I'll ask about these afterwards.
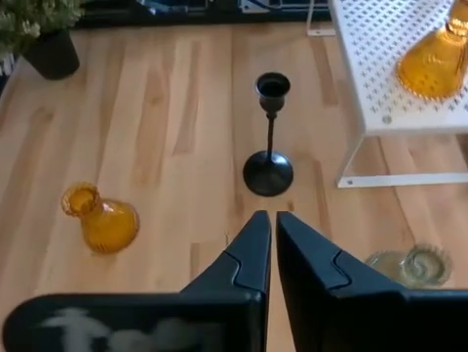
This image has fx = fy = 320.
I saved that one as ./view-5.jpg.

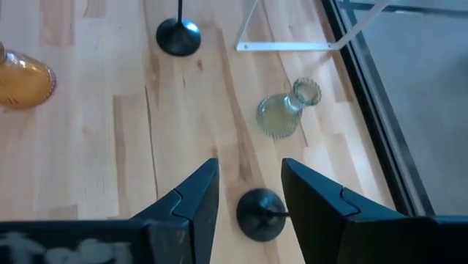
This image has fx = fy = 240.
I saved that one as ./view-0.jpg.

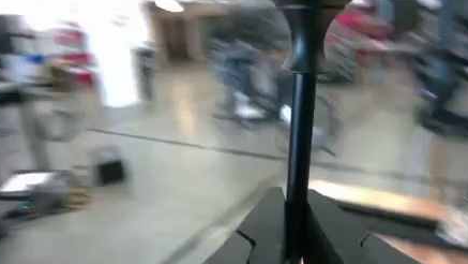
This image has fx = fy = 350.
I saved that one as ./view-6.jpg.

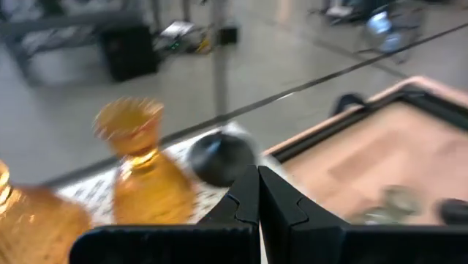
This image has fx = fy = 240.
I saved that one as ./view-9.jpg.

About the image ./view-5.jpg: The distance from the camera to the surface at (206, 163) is 448 mm.
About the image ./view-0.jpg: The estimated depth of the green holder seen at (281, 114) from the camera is 332 mm.
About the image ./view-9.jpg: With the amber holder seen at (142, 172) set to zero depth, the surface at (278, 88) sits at 2121 mm.
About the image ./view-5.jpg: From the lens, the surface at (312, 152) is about 448 mm away.
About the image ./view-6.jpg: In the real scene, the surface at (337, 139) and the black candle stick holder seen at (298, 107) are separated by 3803 mm, point to point.
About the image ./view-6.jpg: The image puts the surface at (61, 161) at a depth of 3638 mm.
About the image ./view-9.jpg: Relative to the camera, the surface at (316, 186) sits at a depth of 384 mm.
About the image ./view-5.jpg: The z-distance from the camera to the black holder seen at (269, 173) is 417 mm.
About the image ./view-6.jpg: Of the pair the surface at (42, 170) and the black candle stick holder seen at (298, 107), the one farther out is the surface at (42, 170).
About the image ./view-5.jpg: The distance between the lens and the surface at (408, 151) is 441 mm.
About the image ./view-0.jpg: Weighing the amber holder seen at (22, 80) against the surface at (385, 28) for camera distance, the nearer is the amber holder seen at (22, 80).
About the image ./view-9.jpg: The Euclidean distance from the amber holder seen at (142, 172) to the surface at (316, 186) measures 303 mm.
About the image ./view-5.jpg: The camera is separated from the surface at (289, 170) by 423 mm.
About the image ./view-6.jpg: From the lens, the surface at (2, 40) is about 2804 mm away.
